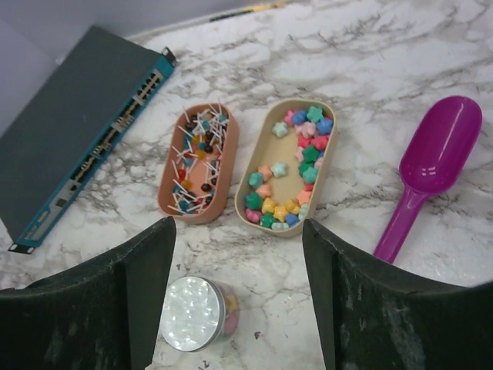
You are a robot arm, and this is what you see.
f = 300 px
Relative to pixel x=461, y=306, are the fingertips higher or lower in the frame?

Higher

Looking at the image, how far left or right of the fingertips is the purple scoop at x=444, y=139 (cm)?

Right: 21.8cm

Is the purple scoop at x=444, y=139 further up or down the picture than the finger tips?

Up

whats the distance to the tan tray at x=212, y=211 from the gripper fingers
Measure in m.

Around 0.284m

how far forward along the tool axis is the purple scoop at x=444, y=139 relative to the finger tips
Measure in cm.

Around 16.7cm

